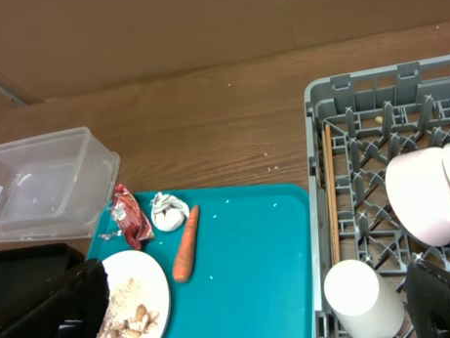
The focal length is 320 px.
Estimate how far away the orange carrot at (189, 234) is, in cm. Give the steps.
Physical span ~ 12.6 cm
Opposite edges: (180, 281), (195, 205)
Apparent span = sqrt((195 - 180)**2 + (281 - 205)**2) = 77 px
Distance = focal length * physical span / apparent span = 320 * 12.6 / 77 = 52.4 cm
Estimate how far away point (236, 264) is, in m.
0.488
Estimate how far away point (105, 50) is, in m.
0.735
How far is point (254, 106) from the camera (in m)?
0.641
